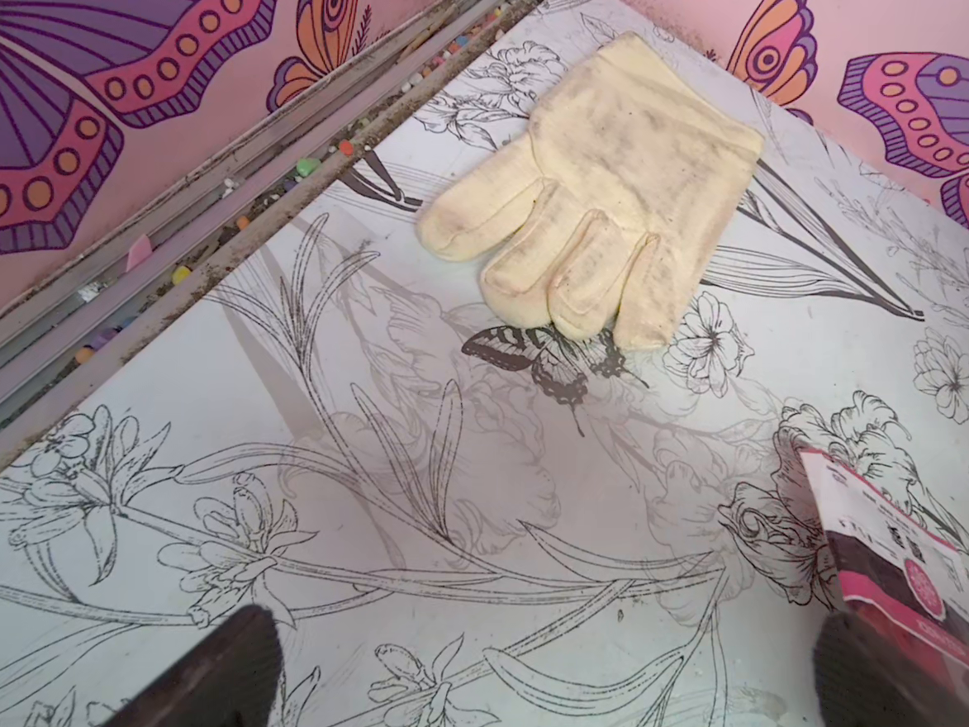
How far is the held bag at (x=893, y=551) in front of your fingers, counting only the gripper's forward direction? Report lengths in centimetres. Projected onto the approach axis, the distance from the fingertips to the held bag at (x=893, y=551) comes to 11.7 cm.
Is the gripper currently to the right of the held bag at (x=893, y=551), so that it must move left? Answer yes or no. No
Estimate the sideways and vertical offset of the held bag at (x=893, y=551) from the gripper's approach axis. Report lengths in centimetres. In gripper coordinates, pointing the fingers straight at the held bag at (x=893, y=551) calls for a shift of 15.3 cm right and 10.8 cm down.
